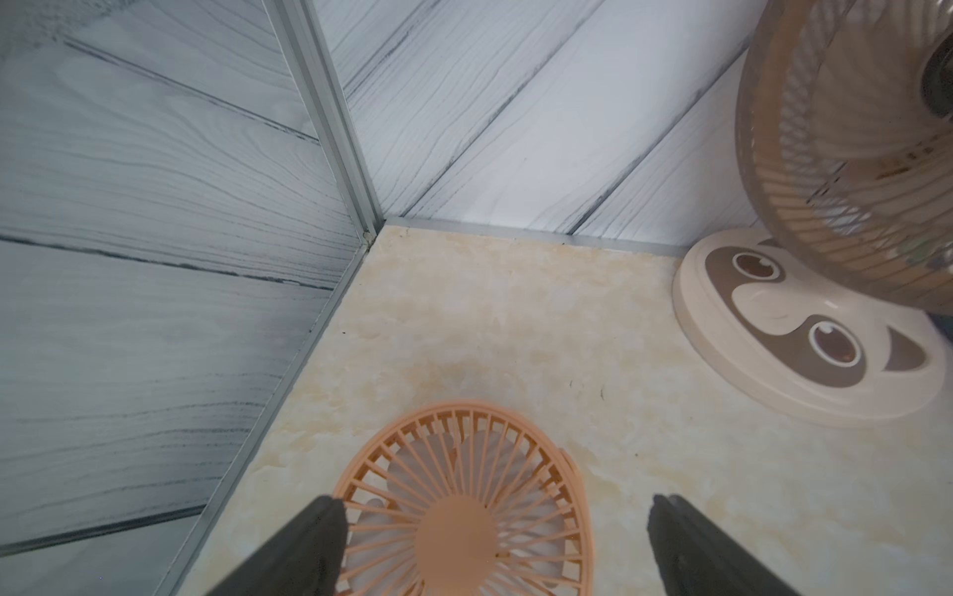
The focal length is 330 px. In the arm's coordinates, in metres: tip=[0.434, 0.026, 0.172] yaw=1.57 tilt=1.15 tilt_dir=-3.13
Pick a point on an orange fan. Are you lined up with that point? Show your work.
Orange fan: pixel (463, 464)
Going straight down, the gripper lands at: (482, 528)
Error right in the picture ≈ -0.010 m
Error up in the picture ≈ 0.026 m
Picture right, in the arm's axes = (cos(yaw), sin(yaw)) = (cos(1.57), sin(1.57)) = (0.001, 1.000)
Picture up, in the arm's axes = (-sin(yaw), cos(yaw)) = (-1.000, 0.001)
Move = error right · picture right + error up · picture up = -0.010 · (0.001, 1.000) + 0.026 · (-1.000, 0.001) = (-0.026, -0.010) m
Goal = tip + move = (0.434, 0.026) + (-0.026, -0.010) = (0.408, 0.016) m
Length of the move = √((-0.026)² + (-0.010)²) = 0.028 m
Lined up (within 0.02 m)? 0.028 ≥ 0.02, so no
